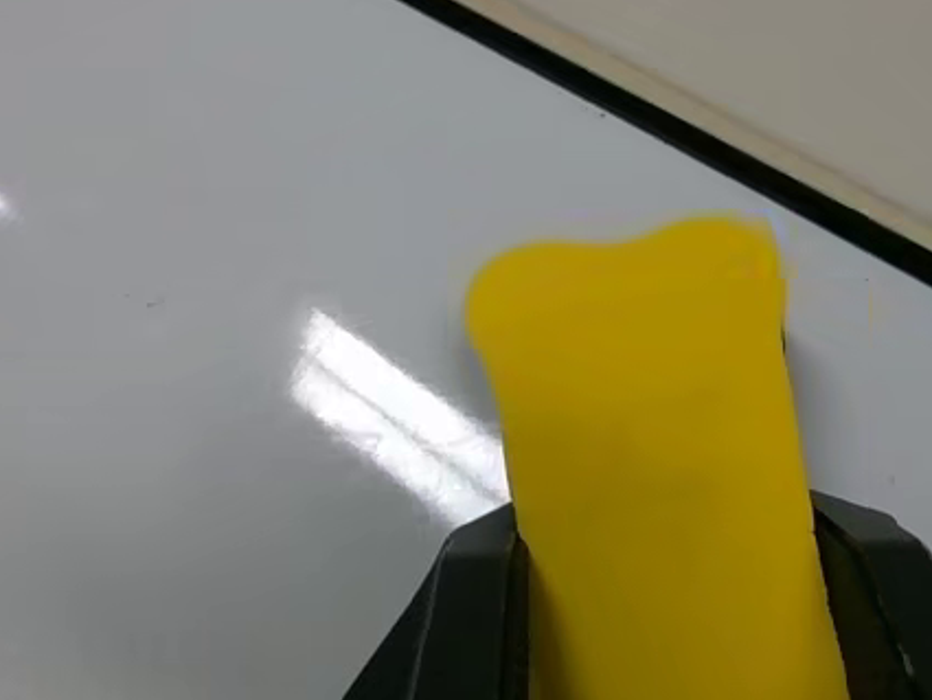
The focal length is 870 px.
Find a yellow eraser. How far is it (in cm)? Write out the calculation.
Position in the image: (687, 683)
Endpoints: (530, 555), (810, 517)
Size in the image = sqrt((810 - 530)**2 + (555 - 517)**2) = 283 px
Physical size ~ 2.8 cm
Depth = focal length * physical size / size in the image = 870 * 2.8 / 283 = 8.6 cm
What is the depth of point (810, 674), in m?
0.082
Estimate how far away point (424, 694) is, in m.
0.066
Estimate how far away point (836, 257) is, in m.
0.118
